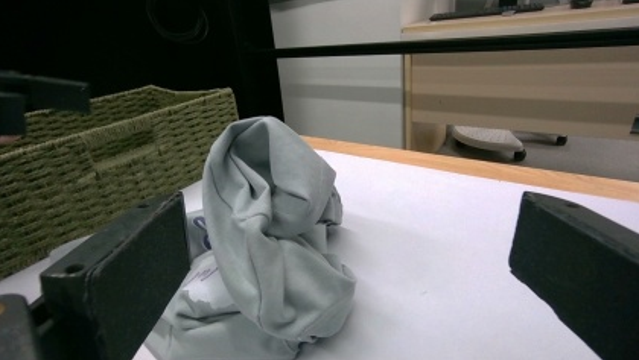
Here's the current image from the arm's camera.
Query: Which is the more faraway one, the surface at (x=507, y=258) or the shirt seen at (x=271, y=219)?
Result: The surface at (x=507, y=258).
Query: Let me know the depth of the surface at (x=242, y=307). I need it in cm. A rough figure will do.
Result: 19 centimetres.
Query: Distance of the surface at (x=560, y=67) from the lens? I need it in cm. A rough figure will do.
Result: 113 centimetres.
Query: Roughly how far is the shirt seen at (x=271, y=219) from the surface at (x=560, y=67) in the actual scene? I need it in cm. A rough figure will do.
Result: 133 centimetres.
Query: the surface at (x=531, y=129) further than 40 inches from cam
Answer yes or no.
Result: Yes.
